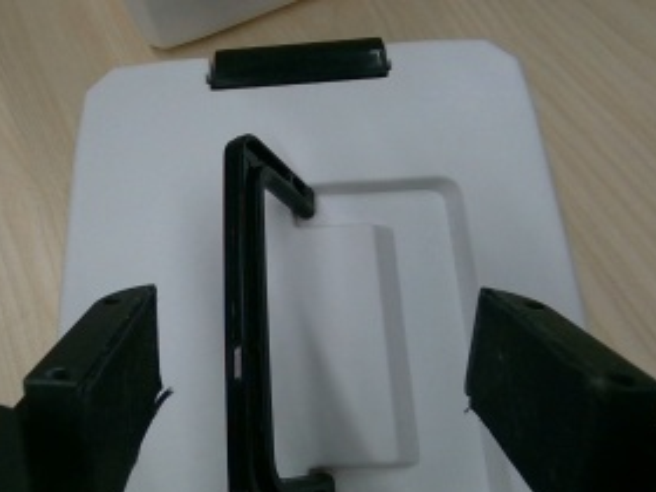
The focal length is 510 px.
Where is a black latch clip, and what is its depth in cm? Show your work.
Pixel: (298, 62)
Endpoints: (211, 70), (386, 57)
Size in the image = √((386 - 211)² + (70 - 57)²) = 175 px
Physical size ≈ 6.8 cm
Distance from the camera = focal length × physical size / size in the image = 510 × 6.8 / 175 = 19.8 cm
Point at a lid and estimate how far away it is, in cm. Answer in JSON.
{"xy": [472, 141], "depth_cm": 18.4}
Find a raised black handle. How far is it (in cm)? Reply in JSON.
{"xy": [242, 329], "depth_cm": 12.6}
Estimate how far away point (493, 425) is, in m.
0.094
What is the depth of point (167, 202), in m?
0.186
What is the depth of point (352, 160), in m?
0.186
